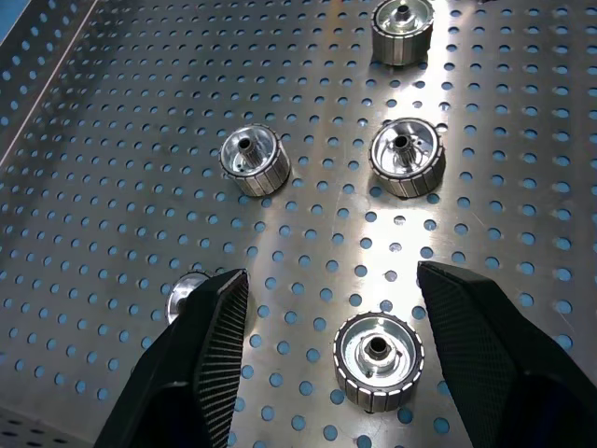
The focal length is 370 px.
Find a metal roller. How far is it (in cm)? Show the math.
Pixel: (401, 22)
Edge pixels: (372, 32), (431, 32)
Span in pixels = 431 - 372 = 59 px
Physical span ≈ 3.8 cm
Distance from the camera = focal length · physical span / span in pixels = 370 · 3.8 / 59 = 23.8 cm
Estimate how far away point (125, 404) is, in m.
0.06
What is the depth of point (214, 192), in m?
0.25
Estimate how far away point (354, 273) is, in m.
0.21
